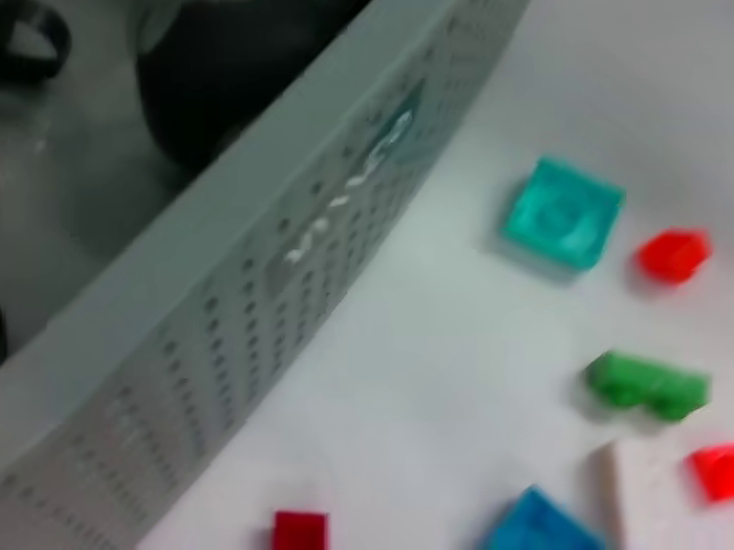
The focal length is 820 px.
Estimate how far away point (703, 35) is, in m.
0.34
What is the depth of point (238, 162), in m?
0.11
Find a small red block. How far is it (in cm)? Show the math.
Location: (714, 462)
Edge pixels: (711, 448), (711, 502)
Size in the image = 502 - 448 = 54 px
True size ≈ 1.6 cm
Distance from the camera = focal length * true size / size in the image = 820 * 1.6 / 54 = 24.3 cm
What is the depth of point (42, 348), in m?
0.10
